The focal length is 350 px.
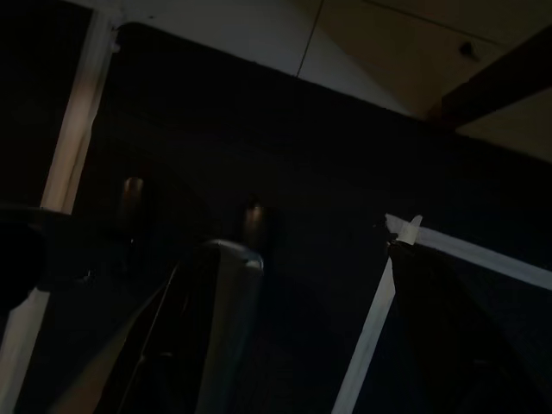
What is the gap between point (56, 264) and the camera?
0.422 meters

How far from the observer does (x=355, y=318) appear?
65.9 centimetres

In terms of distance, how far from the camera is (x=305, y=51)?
0.655 metres

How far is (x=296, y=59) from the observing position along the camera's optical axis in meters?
0.655

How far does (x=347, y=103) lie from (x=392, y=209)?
21.4cm

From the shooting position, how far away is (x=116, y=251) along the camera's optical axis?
60.9cm

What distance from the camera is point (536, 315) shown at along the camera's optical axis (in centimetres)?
63.4

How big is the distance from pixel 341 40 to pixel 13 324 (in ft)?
2.796

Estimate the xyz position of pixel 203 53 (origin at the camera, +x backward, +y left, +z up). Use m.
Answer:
(-0.660, 0.137, 0.280)

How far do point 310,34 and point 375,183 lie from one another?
0.304m

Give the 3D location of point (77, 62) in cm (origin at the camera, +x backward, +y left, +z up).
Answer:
(-67.0, 38.3, 26.9)

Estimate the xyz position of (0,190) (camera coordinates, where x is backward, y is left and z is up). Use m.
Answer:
(-0.687, 0.544, 0.023)

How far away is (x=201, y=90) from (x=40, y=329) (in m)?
0.573

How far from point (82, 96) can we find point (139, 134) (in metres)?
0.135

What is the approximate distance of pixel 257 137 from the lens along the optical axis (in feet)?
2.153

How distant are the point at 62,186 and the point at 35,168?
64mm

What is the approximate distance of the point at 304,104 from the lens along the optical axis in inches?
25.71

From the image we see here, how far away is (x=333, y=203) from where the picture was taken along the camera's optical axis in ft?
2.140
